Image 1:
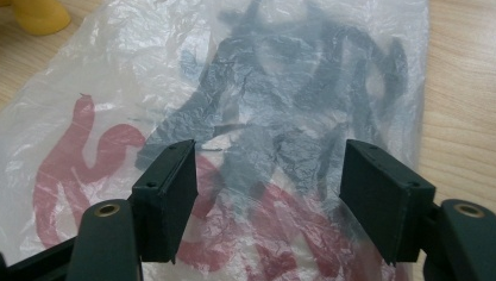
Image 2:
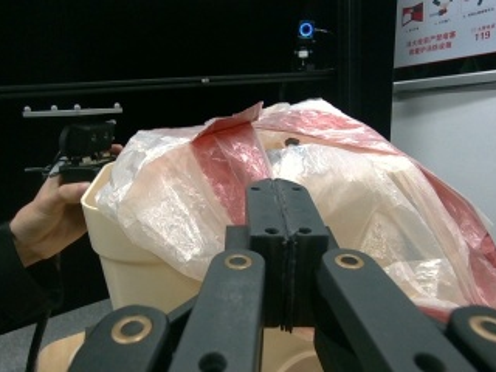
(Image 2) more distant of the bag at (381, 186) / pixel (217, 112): pixel (217, 112)
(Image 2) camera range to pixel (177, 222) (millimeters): 141
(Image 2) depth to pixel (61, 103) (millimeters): 1136
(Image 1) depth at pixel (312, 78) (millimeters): 146
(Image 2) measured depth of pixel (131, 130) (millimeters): 1275
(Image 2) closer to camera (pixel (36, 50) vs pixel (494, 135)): pixel (36, 50)
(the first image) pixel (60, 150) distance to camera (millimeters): 124
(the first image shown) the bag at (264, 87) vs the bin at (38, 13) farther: bin
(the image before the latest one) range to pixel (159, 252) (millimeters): 68
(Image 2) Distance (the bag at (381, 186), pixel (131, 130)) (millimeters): 1249
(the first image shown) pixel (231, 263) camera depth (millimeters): 100
